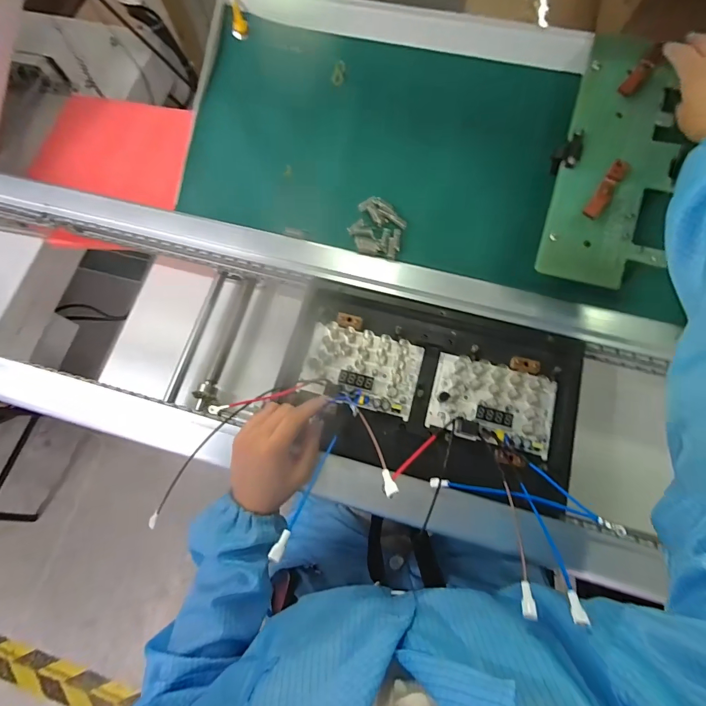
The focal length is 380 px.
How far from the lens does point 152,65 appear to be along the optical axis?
78.3cm

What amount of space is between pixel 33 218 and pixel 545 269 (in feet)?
2.33

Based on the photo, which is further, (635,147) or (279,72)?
(279,72)

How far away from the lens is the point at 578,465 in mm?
571

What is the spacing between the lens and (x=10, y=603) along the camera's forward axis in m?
1.08

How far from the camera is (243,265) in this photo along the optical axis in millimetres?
522

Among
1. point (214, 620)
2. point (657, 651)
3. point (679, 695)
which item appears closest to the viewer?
point (679, 695)

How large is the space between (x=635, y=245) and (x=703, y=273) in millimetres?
131

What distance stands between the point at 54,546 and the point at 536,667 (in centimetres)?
138.0

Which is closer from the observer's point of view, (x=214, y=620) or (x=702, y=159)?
(x=702, y=159)

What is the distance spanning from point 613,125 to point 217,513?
23.92 inches

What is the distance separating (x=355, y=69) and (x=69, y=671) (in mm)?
1549

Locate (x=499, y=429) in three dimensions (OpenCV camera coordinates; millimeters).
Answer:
(166, 87, 435)

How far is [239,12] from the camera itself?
0.54 meters

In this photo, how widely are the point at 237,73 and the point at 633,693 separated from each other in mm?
731

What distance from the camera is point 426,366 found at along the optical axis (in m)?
0.46

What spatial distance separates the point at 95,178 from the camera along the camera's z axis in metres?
0.64

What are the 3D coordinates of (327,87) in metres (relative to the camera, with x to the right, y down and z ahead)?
(-0.034, -0.360, 0.522)

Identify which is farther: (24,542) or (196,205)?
(24,542)

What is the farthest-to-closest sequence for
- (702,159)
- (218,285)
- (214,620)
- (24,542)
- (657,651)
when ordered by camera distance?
1. (24,542)
2. (218,285)
3. (214,620)
4. (702,159)
5. (657,651)

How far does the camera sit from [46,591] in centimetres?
108.8

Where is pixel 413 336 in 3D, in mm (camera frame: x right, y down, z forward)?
(72, -20, 461)

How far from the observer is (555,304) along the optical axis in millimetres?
487
